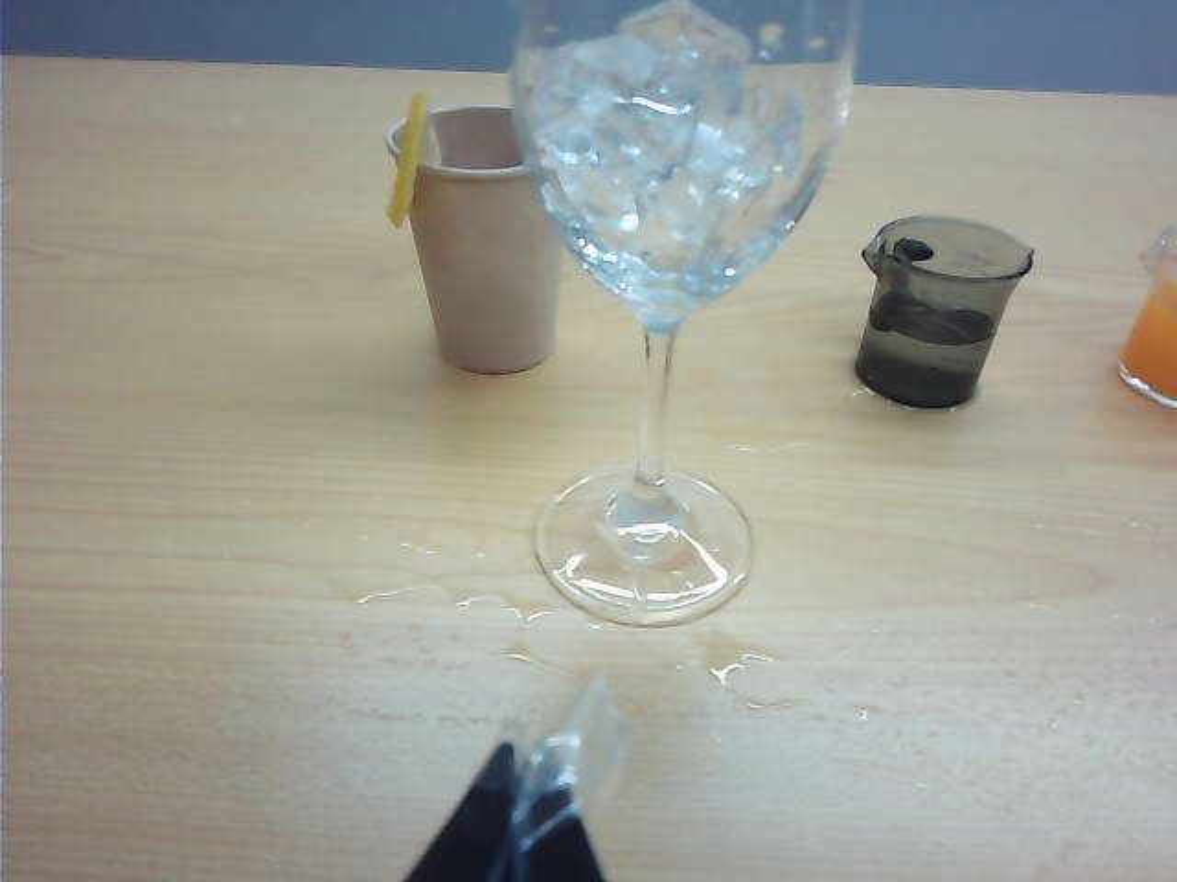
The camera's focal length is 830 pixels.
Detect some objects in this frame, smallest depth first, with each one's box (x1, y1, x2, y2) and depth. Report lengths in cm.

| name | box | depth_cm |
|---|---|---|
| ice cube | [620, 0, 752, 66] | 16.1 |
| ice cube | [559, 31, 657, 92] | 16.6 |
| clear wine glass | [511, 0, 857, 625] | 17.3 |
| yellow lemon slice | [386, 92, 434, 228] | 29.2 |
| small dark beaker | [855, 217, 1034, 408] | 31.3 |
| white paper cup | [410, 107, 563, 373] | 32.0 |

